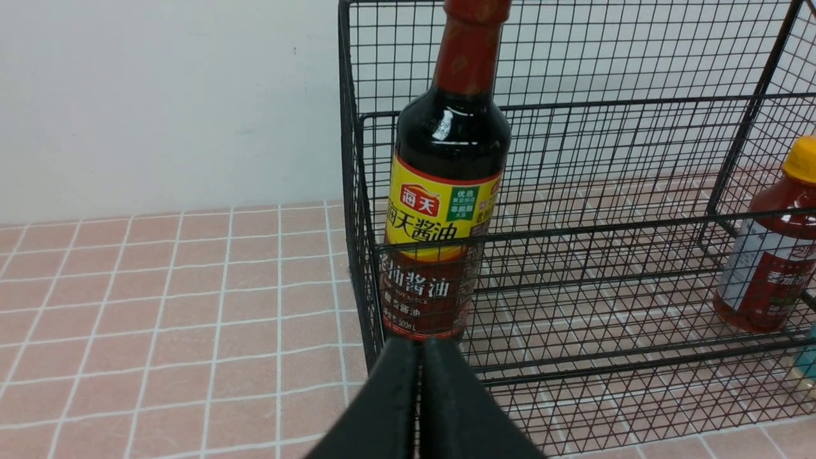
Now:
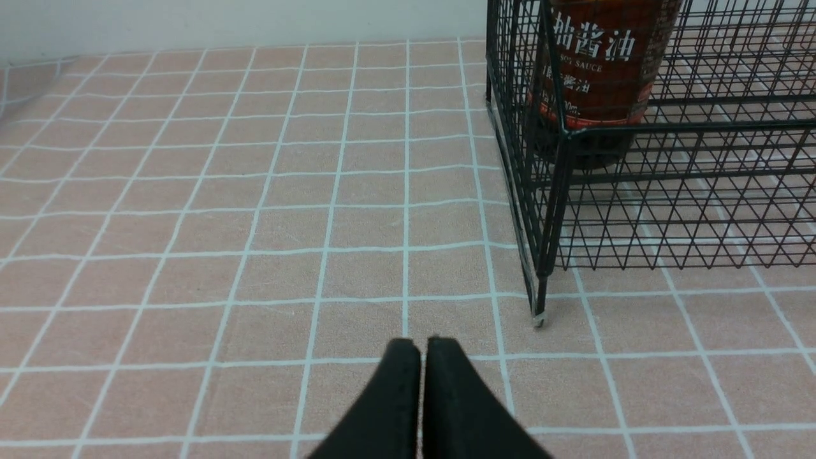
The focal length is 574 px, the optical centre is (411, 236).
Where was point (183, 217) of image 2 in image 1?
[60, 427]
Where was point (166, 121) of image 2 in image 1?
[40, 311]
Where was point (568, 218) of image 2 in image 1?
hidden
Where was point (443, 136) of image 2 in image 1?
[311, 313]
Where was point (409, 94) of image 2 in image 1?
[281, 267]
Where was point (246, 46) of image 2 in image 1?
[121, 216]
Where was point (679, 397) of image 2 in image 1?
out of view
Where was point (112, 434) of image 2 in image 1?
out of view
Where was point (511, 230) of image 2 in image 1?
hidden
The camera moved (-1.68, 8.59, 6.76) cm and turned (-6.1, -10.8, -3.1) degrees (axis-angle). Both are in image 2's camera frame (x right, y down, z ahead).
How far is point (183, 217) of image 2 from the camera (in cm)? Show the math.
Same point in image 1: (60, 427)
Lens distortion: small
Without the rotation = (60, 427) rotated by (6.1, 10.8, 3.1) degrees = (195, 333)
Parallax in y = 333 - 217 = 116 px
Pixels from centre = 333 - 236 = 97 px
Depth = (focal length · move down - pixels from centre · move ahead) / parallax = (574 · 8.59 - 97 · 6.76) / 116 = (4930.66 - 655.72) / 116 = 4274.94 / 116 = 36.9 cm
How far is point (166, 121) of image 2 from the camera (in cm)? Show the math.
Same point in image 1: (40, 311)
Lens distortion: small
Without the rotation = (40, 311) rotated by (6.1, 10.8, 3.1) degrees = (178, 230)
Parallax in y = 230 - 121 = 109 px
Pixels from centre = 230 - 236 = -6 px
Depth = (focal length · move down - pixels from centre · move ahead) / parallax = (574 · 8.59 - (-6) · 6.76) / 109 = (4930.66 - (-40.56)) / 109 = 4971.22 / 109 = 45.6 cm
